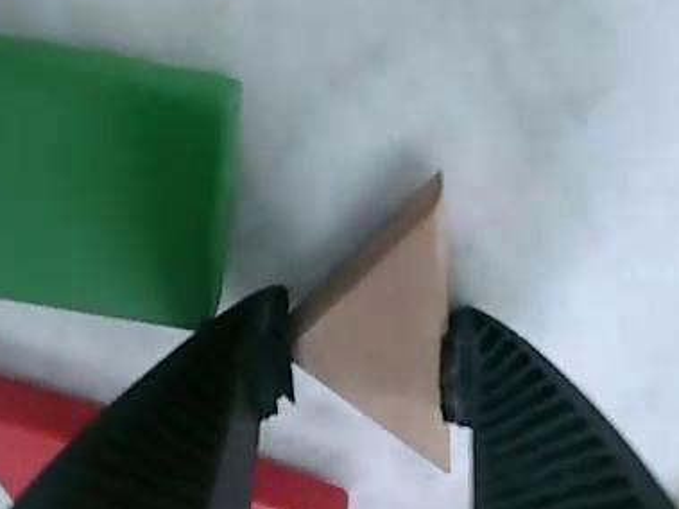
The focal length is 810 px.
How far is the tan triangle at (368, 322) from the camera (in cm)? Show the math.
Actual size ~ 2.4 cm
Opposite edges: (292, 322), (446, 322)
Apparent size = 446 - 292 = 154 px
Depth = focal length * actual size / apparent size = 810 * 2.4 / 154 = 12.6 cm
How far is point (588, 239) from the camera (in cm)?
12.0
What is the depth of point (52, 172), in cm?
11.4
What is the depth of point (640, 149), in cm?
11.5
